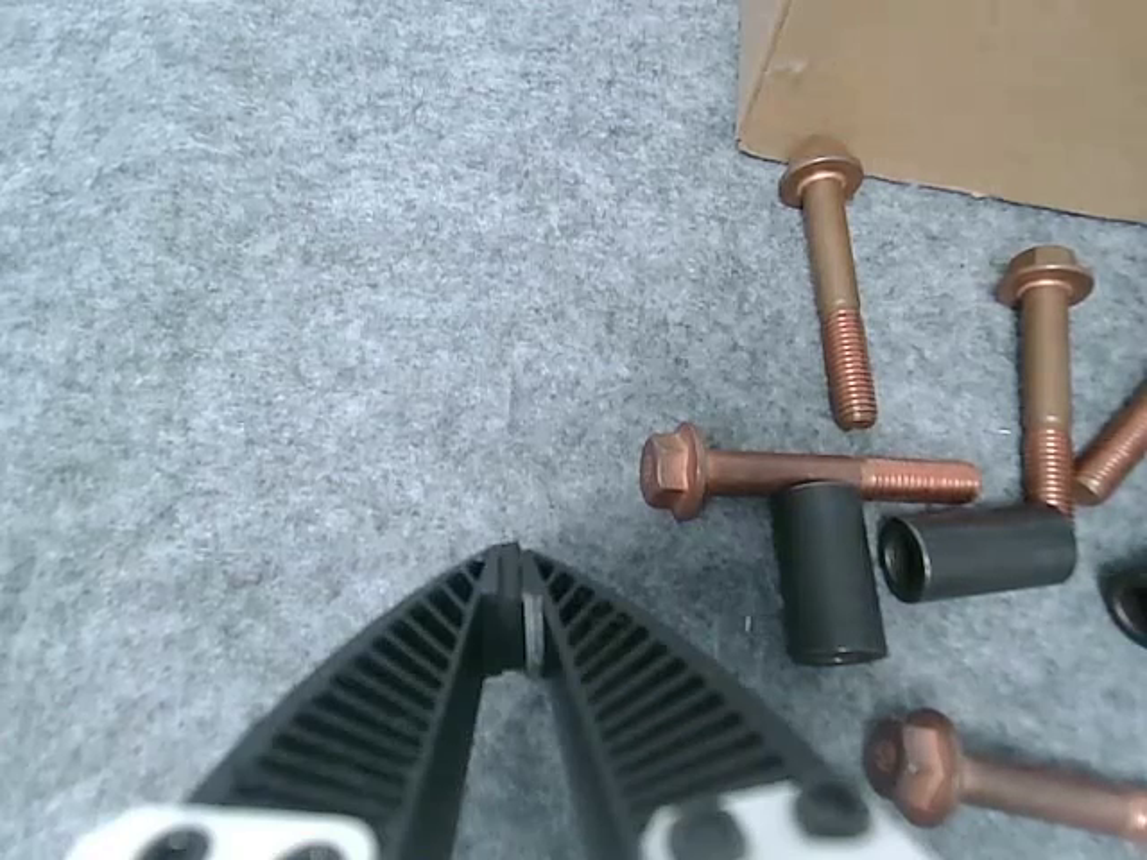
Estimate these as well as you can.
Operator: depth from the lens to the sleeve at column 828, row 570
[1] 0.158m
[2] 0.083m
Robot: 1
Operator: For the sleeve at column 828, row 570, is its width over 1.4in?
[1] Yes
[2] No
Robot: 2
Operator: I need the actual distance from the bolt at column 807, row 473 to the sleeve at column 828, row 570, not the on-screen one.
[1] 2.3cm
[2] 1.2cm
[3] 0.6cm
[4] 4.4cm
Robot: 1
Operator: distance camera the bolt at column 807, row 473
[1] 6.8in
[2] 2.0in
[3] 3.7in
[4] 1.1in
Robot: 1
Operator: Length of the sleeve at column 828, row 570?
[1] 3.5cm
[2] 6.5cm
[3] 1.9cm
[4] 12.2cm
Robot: 1
